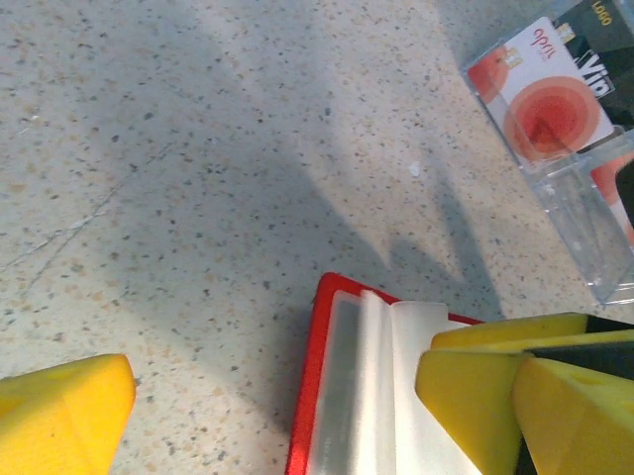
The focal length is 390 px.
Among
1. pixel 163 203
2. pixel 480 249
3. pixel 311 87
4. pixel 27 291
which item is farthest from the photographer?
pixel 480 249

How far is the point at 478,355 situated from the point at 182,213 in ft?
0.442

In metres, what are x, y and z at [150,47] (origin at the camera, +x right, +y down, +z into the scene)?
(-0.082, -0.093, 0.188)

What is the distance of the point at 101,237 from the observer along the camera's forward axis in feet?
0.529

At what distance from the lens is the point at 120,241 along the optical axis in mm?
164

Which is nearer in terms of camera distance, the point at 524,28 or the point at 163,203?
the point at 163,203

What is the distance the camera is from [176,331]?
0.540ft

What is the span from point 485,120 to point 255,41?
0.166m

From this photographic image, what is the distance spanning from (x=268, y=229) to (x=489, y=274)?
143 millimetres

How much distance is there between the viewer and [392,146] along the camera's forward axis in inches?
9.15

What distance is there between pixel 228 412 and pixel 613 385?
14.0 centimetres

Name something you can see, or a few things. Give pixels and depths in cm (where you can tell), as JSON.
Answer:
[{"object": "cards", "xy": [545, 99], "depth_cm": 25.2}, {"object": "open red wallet", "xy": [367, 396]}]

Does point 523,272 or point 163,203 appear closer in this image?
point 163,203

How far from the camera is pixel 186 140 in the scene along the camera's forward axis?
0.606 ft

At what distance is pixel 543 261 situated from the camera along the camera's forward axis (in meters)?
0.261

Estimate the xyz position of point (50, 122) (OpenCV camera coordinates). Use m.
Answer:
(-0.114, -0.049, 0.163)

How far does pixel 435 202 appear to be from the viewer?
0.773 feet

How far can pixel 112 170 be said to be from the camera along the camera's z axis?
0.554ft
